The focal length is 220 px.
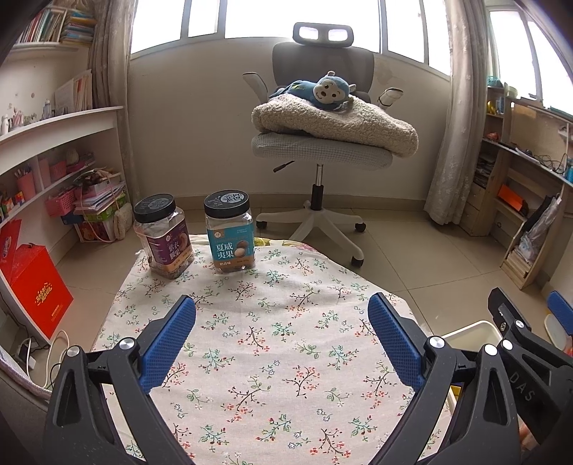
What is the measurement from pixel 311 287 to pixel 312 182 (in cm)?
98.9

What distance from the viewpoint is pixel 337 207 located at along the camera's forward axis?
140.8cm

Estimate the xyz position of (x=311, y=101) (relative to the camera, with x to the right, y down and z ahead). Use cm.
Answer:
(10.1, -46.4, 64.8)

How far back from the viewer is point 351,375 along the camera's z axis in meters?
0.28

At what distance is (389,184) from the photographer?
4.409ft

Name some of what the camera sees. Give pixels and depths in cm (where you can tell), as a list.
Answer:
- blue-label jar [231, 232]: 42.1 cm
- red box [34, 287]
- grey office chair [319, 150]: 62.0 cm
- purple-label jar [162, 235]: 38.7 cm
- blue plush monkey [330, 91]: 57.6 cm
- floral tablecloth [265, 343]: 33.2 cm

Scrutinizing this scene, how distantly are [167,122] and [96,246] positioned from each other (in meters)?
0.84

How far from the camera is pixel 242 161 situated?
1211 mm

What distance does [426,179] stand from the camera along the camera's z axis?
1325 millimetres

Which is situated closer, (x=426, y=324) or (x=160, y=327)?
(x=160, y=327)

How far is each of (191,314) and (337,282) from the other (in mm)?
435

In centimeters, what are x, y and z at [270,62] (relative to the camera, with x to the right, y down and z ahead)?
(-6.4, -94.6, 91.6)

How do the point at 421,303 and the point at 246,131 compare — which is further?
the point at 246,131

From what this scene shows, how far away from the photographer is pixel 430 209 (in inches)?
49.05

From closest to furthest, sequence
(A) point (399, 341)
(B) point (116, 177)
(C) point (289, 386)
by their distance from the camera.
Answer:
(A) point (399, 341), (C) point (289, 386), (B) point (116, 177)

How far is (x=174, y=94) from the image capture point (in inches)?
36.89

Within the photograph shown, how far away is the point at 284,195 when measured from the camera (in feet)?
4.40

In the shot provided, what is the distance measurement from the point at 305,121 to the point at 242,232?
0.40 m
